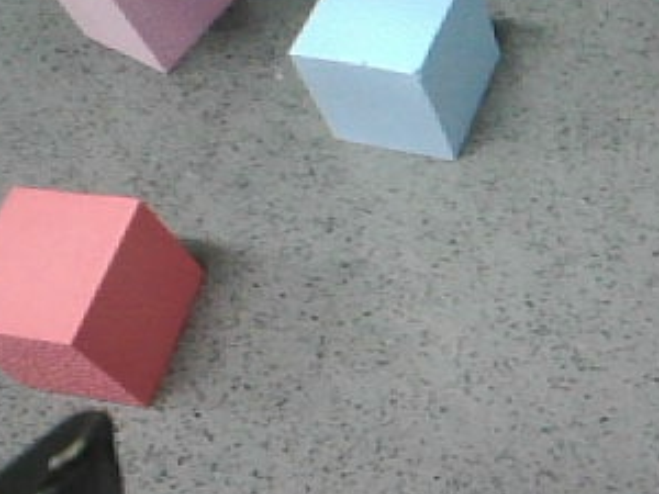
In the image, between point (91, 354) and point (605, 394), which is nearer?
point (605, 394)

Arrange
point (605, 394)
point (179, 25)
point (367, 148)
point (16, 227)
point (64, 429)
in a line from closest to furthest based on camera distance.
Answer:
point (64, 429) → point (605, 394) → point (16, 227) → point (367, 148) → point (179, 25)

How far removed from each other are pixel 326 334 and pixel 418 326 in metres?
0.038

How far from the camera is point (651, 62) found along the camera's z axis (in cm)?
45.2

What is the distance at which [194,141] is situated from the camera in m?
0.515

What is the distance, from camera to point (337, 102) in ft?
1.498

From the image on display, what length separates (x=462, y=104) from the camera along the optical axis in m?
0.452

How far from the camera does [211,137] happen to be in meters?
0.513

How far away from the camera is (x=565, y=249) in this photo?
42.1cm

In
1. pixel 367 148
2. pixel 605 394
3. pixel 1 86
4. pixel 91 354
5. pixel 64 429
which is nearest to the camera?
pixel 64 429

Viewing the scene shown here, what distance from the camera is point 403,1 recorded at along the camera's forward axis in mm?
431

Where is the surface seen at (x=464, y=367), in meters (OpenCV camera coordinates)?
(0.051, 0.046, 0.411)

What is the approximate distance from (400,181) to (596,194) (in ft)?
0.279

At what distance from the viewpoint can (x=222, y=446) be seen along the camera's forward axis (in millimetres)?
428

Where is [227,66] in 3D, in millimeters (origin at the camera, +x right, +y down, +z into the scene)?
(-50, -88, 534)

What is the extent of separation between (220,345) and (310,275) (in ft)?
0.151

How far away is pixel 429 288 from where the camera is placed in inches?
17.04

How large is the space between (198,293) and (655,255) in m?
0.191

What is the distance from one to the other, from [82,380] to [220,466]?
0.210ft

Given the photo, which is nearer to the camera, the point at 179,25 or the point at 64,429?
the point at 64,429

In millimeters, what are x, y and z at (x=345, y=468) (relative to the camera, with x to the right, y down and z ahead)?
(7, 82, 407)

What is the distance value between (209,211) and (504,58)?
14.9cm

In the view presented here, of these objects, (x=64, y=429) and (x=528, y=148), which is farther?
(x=528, y=148)
